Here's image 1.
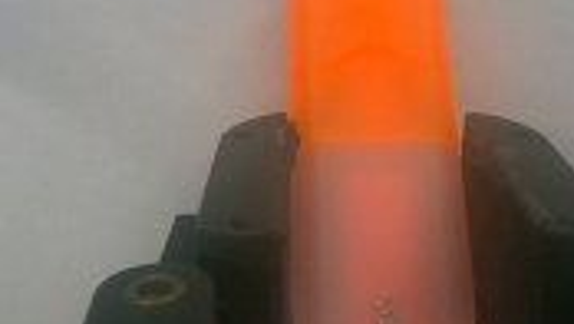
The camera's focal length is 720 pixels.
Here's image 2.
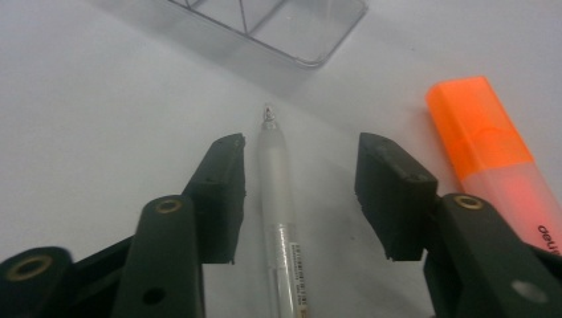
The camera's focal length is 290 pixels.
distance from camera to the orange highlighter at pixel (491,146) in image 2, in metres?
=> 0.103 m.
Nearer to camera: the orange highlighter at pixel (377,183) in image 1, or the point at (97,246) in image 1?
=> The orange highlighter at pixel (377,183) in image 1.
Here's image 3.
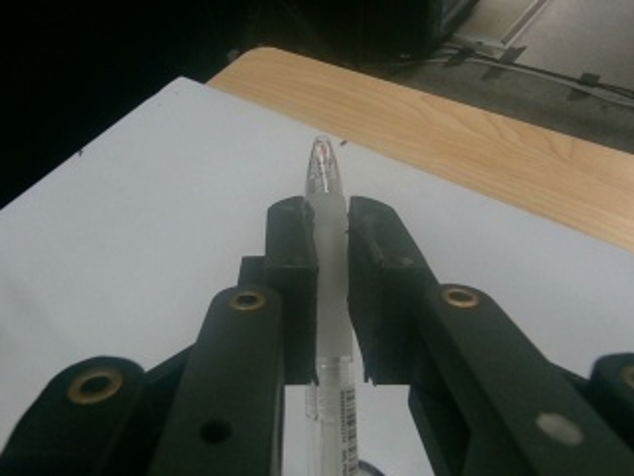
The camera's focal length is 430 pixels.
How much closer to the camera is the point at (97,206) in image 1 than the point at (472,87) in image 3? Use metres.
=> 1.323 m.
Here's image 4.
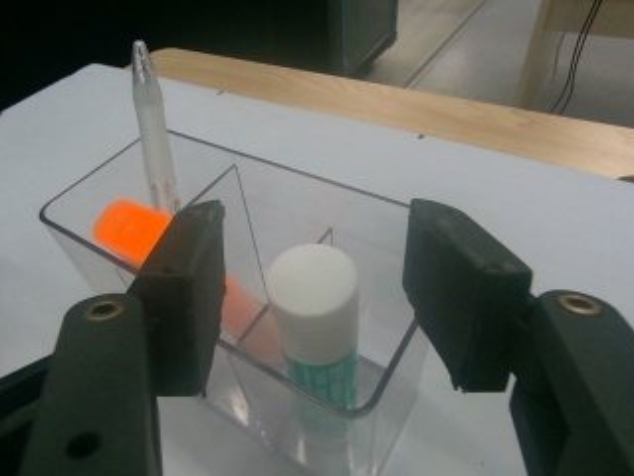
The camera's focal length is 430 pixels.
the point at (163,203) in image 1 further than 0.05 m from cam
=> Yep.
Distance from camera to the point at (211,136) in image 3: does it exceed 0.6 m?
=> Nope.
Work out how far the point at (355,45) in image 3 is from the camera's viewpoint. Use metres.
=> 1.520 m.
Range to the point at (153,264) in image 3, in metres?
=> 0.289 m.
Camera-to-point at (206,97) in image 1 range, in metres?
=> 0.121 m.
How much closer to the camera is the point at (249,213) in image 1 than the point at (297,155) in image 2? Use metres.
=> 0.044 m.
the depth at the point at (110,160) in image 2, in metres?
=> 0.123 m.
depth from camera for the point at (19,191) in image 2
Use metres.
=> 0.118 m.
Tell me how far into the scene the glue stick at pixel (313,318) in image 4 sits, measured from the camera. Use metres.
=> 0.110 m.
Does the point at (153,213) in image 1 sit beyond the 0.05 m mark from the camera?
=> Yep.
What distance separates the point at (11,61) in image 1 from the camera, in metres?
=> 0.126 m.
